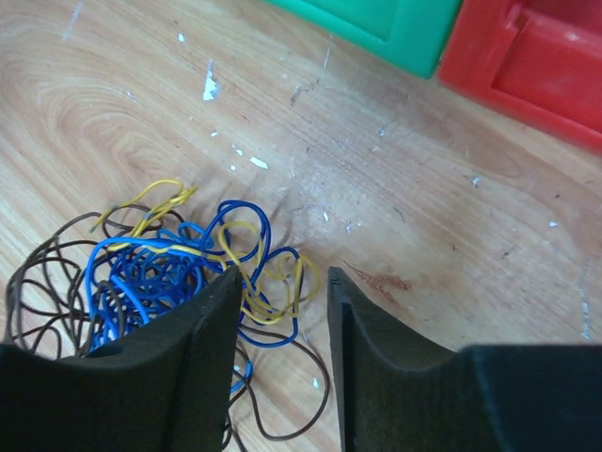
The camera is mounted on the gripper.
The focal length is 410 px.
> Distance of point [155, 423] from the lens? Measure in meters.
0.060 m
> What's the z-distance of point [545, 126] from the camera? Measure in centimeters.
11.1 cm
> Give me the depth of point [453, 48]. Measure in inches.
4.3 in
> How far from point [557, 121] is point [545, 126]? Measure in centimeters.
0.4 cm
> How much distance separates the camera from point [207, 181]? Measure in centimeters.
18.9 cm
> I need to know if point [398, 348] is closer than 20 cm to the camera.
yes
